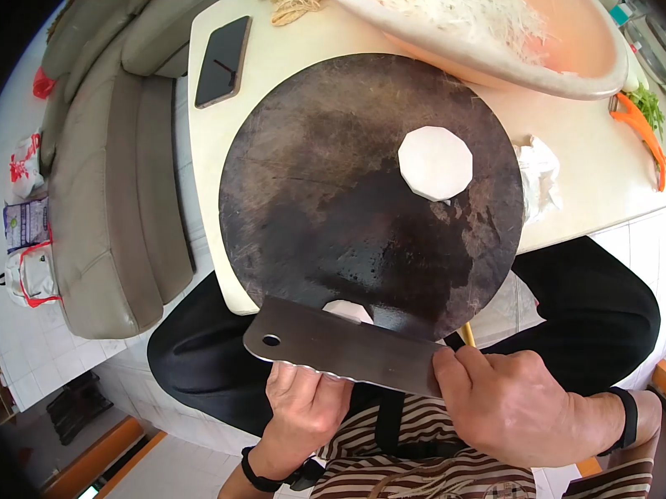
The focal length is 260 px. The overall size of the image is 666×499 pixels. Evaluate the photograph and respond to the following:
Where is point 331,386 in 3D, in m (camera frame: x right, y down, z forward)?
(-0.003, 0.107, 0.180)

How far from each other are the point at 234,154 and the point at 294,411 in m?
0.252

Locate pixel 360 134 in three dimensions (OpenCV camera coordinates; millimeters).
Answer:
(24, -106, 219)

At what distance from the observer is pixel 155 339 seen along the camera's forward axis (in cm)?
25.8

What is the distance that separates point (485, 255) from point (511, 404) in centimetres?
14.2

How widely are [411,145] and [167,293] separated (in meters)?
0.830

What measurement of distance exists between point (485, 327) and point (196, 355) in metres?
0.778

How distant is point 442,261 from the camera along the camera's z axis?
217mm

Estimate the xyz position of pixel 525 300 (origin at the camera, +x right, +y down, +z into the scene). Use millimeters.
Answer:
(612, 156, 636)

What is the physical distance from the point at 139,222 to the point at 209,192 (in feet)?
2.012

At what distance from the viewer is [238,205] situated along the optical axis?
25.6 cm

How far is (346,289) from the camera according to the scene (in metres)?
0.242

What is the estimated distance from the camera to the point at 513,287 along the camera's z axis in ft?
2.103

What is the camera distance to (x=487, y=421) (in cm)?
9.6

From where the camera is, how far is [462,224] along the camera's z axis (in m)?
0.208

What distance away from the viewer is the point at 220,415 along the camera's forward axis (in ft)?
0.836

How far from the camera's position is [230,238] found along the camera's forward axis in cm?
26.4

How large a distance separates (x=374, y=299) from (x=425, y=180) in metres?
0.119
